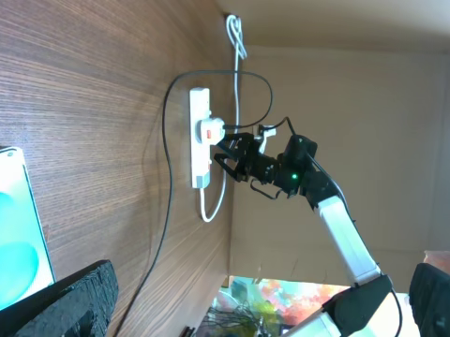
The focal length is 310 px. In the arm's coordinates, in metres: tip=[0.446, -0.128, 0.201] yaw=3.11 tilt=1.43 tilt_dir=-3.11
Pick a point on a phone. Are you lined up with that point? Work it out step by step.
Phone: pixel (10, 271)
Where the gripper would land if it went straight down: left of the image
Error right in the image ≈ 0.079 m
Error up in the image ≈ -0.096 m
Image right, in the arm's axes = (cos(yaw), sin(yaw)) = (cos(3.11), sin(3.11)) = (-1.000, 0.032)
Image up, in the arm's axes = (-sin(yaw), cos(yaw)) = (-0.032, -1.000)
Move = error right × image right + error up × image up = 0.079 × (-1.000, 0.032) + (-0.096) × (-0.032, -1.000) = (-0.076, 0.099) m
Target = tip + move = (0.446, -0.128) + (-0.076, 0.099) = (0.370, -0.029) m
Length of the move = √((-0.076)² + 0.099²) = 0.125 m
Lined up (within 0.02 m)? 0.125 ≥ 0.02, so no
